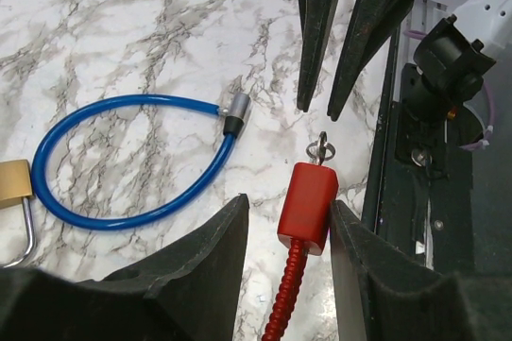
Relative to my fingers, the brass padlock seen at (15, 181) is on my left.
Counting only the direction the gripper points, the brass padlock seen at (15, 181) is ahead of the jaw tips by 14.2 cm.
